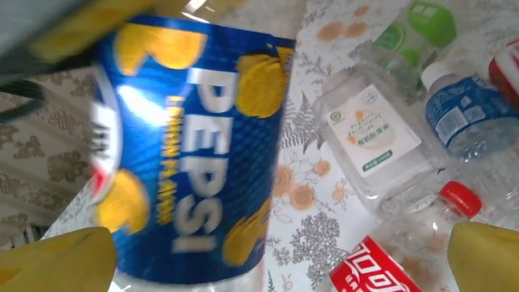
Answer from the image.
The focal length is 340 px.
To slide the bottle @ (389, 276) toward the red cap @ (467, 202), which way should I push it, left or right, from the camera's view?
right
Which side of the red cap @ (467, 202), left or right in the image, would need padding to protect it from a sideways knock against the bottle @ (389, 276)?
left
